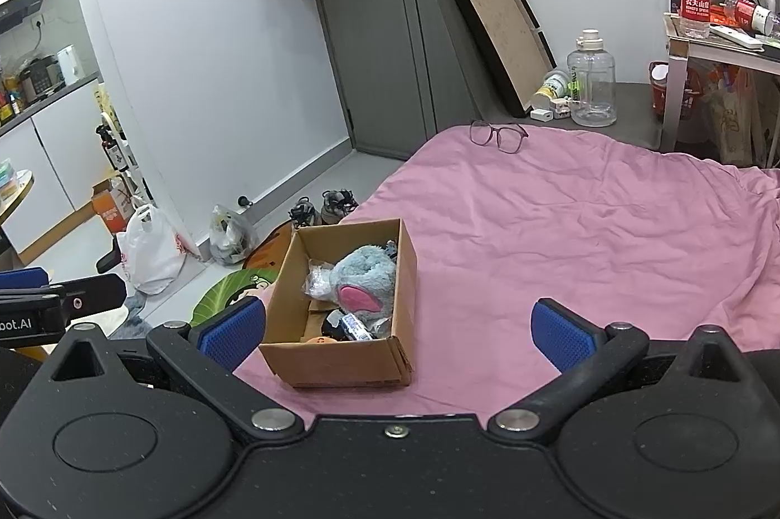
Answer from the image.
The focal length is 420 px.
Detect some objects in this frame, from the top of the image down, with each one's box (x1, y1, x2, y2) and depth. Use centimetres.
water bottle: [568, 29, 617, 127], 87.8 cm
eyeglasses: [469, 121, 529, 154], 82.6 cm
cardboard box: [91, 180, 134, 235], 160.9 cm
white plastic bag: [116, 205, 187, 295], 134.2 cm
white plastic bag: [209, 205, 258, 265], 137.8 cm
cardboard box: [260, 220, 417, 388], 50.4 cm
blue plush toy: [330, 245, 396, 325], 46.8 cm

